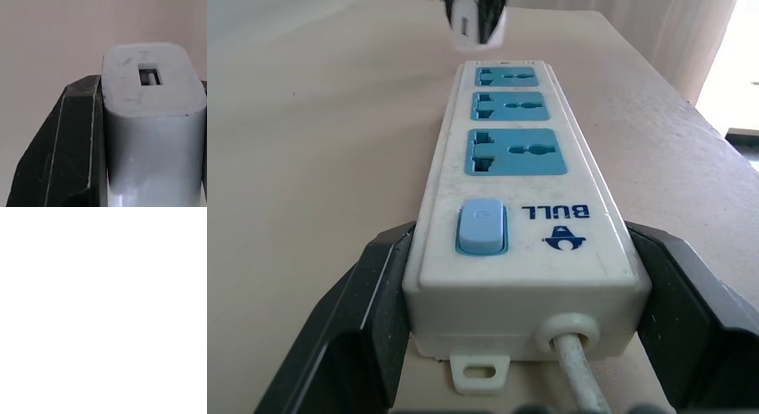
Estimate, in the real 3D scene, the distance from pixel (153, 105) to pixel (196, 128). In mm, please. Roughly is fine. 11 millimeters
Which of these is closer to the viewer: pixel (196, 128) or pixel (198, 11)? pixel (196, 128)
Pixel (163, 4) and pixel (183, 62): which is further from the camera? pixel (163, 4)
